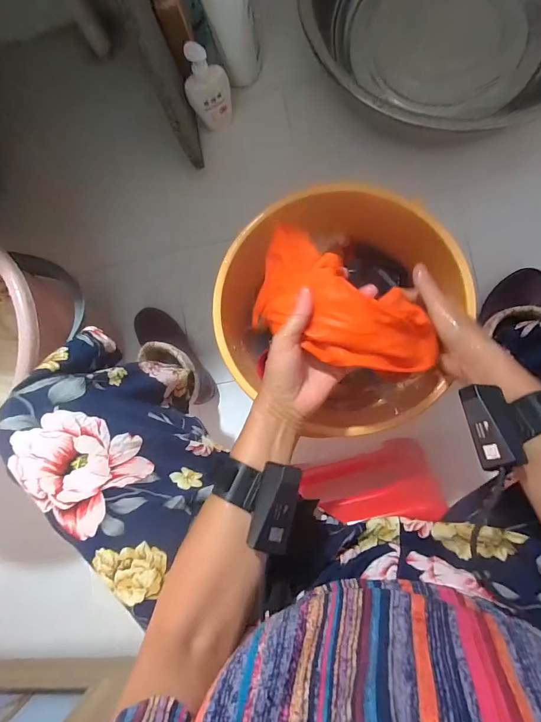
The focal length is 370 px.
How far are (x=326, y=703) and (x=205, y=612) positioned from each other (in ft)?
0.36

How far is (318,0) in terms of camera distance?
0.71 m

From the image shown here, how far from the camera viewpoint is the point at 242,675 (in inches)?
8.61

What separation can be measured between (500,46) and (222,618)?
3.538 ft

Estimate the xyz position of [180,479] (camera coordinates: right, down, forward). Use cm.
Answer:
(-8.9, 11.7, 36.7)

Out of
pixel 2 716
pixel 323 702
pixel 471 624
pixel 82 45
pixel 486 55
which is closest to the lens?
pixel 323 702

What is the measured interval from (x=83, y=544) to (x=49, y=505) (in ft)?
0.15

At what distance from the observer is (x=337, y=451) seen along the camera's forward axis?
0.78 metres

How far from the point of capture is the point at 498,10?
0.73 meters

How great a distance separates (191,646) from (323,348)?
26.7 cm

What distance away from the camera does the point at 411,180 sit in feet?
2.99

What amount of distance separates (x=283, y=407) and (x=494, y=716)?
0.24 m

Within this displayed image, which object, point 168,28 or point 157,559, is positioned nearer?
point 157,559

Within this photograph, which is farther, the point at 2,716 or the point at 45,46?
the point at 45,46

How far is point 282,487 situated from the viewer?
300mm

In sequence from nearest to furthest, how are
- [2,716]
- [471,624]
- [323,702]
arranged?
[323,702], [471,624], [2,716]

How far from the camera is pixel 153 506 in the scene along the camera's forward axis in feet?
1.10

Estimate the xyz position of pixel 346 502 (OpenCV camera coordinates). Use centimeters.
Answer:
(11.4, 21.1, 55.3)

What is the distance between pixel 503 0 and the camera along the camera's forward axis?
0.72 metres

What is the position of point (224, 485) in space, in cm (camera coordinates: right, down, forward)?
(-4.1, 11.3, 33.5)

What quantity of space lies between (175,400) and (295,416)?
0.801 feet

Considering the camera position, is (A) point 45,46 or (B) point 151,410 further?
(A) point 45,46

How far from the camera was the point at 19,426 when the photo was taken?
318mm
